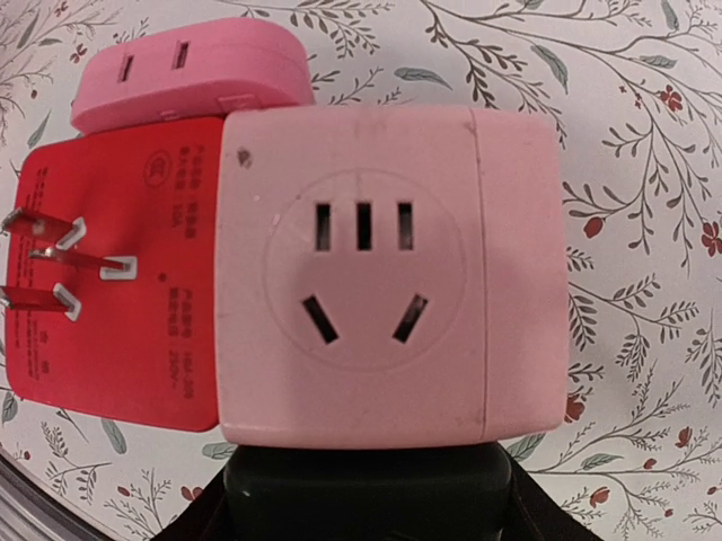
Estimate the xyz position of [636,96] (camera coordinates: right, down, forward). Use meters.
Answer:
(0.136, -0.085, 0.144)

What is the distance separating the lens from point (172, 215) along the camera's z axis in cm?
6.4

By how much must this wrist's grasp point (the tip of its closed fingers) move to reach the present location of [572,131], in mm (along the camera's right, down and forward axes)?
(92, -114, 53)

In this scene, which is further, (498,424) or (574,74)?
(574,74)

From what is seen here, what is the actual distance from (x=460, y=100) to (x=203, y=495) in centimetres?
16.3

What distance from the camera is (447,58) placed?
0.150m

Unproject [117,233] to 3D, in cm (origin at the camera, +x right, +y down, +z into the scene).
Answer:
(-4.7, -0.7, 6.4)

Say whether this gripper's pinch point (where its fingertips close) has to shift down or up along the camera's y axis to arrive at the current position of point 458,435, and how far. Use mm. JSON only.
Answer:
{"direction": "up", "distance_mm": 26}

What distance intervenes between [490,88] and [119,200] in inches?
5.83

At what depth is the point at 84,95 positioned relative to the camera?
2.39 inches

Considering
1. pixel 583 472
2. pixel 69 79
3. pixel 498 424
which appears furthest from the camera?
pixel 69 79

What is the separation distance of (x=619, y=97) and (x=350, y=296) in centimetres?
17.6

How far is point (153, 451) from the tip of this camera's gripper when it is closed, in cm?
12.6

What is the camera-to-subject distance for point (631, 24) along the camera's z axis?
0.144 m

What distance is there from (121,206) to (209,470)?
5.54 inches

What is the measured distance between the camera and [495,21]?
149 millimetres

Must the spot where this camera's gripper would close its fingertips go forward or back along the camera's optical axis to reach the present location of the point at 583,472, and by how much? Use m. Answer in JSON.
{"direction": "forward", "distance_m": 0.050}

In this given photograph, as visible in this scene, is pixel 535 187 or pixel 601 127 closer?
pixel 535 187

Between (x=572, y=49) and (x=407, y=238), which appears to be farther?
(x=572, y=49)

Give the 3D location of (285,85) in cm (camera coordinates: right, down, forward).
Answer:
(-1.5, -3.5, 6.7)

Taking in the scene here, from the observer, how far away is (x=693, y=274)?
0.462 ft

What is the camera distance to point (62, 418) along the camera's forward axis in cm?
15.9

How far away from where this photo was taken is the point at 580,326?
0.475 ft

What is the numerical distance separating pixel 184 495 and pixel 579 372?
0.638 feet

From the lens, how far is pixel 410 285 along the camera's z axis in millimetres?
57

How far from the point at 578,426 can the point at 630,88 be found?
0.538 ft

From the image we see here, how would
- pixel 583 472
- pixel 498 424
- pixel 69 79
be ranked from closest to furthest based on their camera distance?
pixel 498 424 → pixel 583 472 → pixel 69 79
